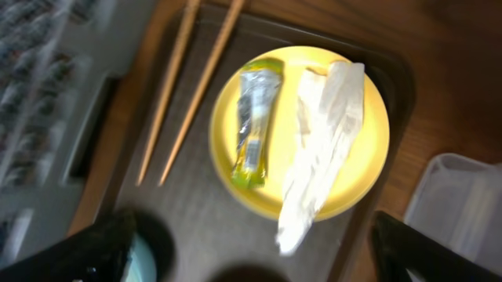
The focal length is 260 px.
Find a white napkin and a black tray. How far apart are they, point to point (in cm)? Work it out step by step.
White napkin: pixel (330, 96), depth ≈ 26.5 cm
Black tray: pixel (223, 235), depth ≈ 29.9 cm
Difference in the image plane ≈ 19.5 cm
Depth difference = 29.9 − 26.5 = 3.4 cm
Straight-line distance = √(difference in the image plane² + depth difference²) = √(19.5² + 3.4²) = 19.8 cm
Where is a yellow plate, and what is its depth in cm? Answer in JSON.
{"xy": [300, 57], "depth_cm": 27.8}
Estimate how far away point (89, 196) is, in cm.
34.3
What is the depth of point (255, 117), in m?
0.269
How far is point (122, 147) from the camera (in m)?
0.333
